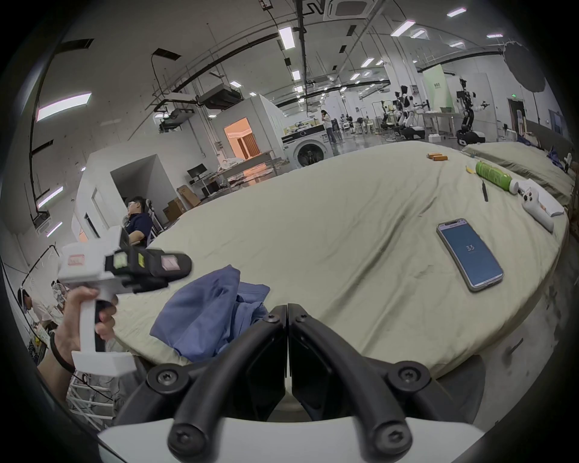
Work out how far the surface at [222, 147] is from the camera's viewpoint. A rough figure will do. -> 645 centimeters.
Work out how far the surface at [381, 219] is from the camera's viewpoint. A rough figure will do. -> 34 centimeters.
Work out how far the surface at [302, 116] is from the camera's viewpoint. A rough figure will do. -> 686 centimeters.
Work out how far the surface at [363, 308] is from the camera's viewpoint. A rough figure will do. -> 20 centimeters.
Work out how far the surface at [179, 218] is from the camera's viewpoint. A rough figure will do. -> 122 centimeters.
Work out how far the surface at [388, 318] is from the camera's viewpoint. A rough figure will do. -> 18 centimeters.
